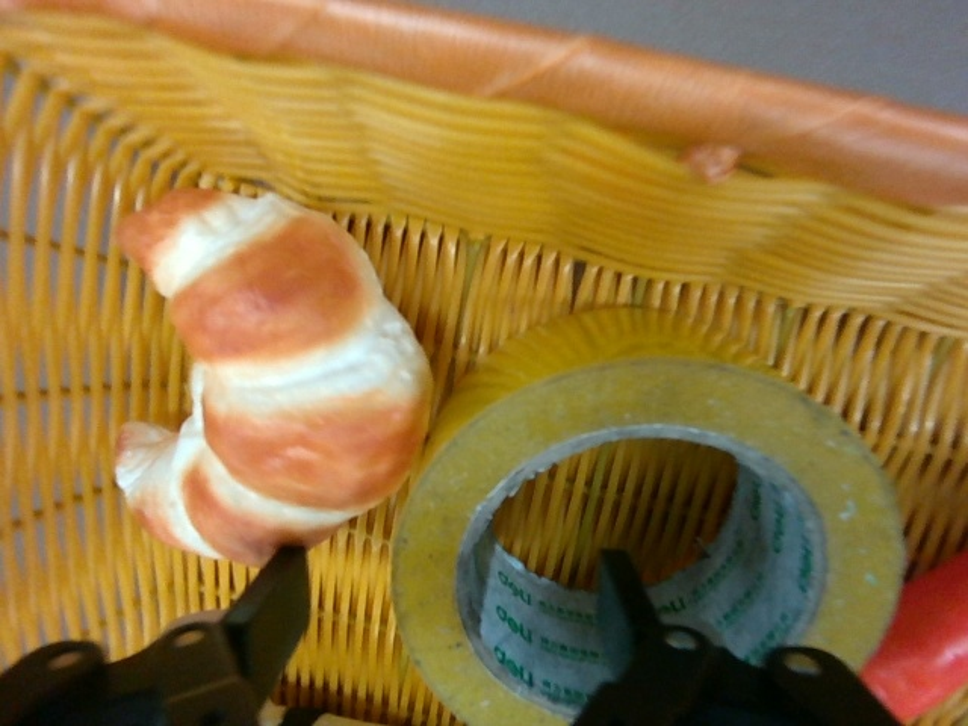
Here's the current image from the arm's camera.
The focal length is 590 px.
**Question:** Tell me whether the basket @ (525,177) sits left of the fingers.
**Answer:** no

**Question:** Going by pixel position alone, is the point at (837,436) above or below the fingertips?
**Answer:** above

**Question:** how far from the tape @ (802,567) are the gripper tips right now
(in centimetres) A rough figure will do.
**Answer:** roughly 9 cm

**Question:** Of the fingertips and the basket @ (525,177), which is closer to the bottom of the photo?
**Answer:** the fingertips

